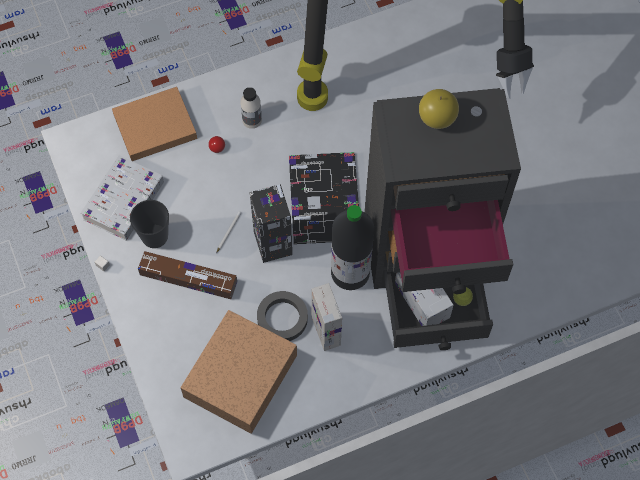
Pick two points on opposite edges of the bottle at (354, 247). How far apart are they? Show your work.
Actual size ≈ 8.4 cm
Edges: (332, 246), (372, 248)
Size in pixels = sqrt((372 - 332)^2 + (248 - 246)^2) = 40 px
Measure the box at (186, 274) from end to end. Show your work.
Actual size ≈ 22.1 cm
Edges: (140, 262), (235, 287)
Size in pixels = sqrt((235 - 140)^2 + (287 - 262)^2) = 98 px
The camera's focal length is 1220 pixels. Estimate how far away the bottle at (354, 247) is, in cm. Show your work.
Distance from the camera = focal length * actual size / size in pixels = 1220 * 8.4 / 40 = 256.2 cm
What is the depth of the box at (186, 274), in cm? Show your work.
Distance from the camera = focal length * actual size / size in pixels = 1220 * 22.1 / 98 = 275.1 cm
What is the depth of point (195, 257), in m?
2.764
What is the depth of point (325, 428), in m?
3.330
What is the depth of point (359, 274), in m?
2.658
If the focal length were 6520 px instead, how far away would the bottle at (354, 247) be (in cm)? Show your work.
Distance from the camera = focal length * actual size / size in pixels = 6520 * 8.4 / 40 = 1369.2 cm
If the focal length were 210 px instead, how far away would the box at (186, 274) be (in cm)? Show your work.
Distance from the camera = focal length * actual size / size in pixels = 210 * 22.1 / 98 = 47.4 cm
